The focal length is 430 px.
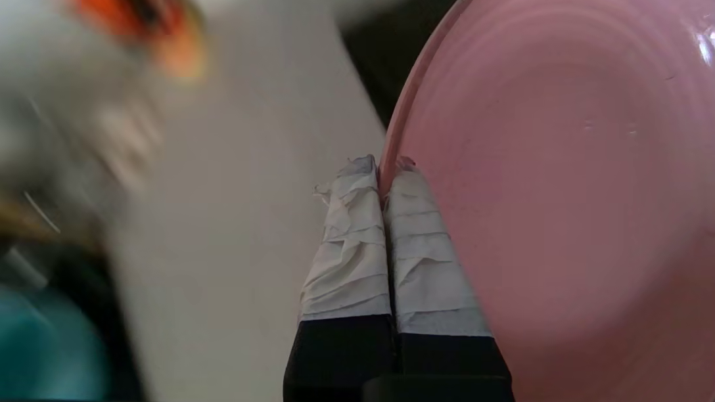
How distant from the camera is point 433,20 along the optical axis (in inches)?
14.91

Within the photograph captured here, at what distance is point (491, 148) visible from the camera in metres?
0.165

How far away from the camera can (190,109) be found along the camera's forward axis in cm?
41.0

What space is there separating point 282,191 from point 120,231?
17.4cm

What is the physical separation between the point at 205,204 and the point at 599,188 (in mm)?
317

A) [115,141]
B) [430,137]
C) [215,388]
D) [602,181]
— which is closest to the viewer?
[430,137]

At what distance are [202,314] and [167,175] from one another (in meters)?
0.139

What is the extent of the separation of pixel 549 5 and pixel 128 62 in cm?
41.6

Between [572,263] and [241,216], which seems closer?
[572,263]

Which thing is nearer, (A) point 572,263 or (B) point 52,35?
(A) point 572,263

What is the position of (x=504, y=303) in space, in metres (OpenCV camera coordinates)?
(0.059, 0.041, 0.178)

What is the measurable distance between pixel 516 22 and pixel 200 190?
0.319 m

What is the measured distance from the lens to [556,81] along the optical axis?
0.559ft

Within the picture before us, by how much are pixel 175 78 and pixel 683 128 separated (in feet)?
1.330

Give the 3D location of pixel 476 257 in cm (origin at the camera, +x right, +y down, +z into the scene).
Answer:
(4.5, 2.2, 16.9)

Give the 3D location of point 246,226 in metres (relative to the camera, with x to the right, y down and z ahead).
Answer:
(-0.098, 0.022, 0.375)

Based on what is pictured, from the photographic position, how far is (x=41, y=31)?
0.402 meters

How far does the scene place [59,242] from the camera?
39.1 centimetres

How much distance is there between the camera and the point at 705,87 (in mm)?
185

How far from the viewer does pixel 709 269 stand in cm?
19.8

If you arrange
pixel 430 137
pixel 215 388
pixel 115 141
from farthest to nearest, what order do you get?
1. pixel 115 141
2. pixel 215 388
3. pixel 430 137

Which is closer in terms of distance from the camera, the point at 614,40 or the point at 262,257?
the point at 614,40

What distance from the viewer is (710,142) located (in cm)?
19.3
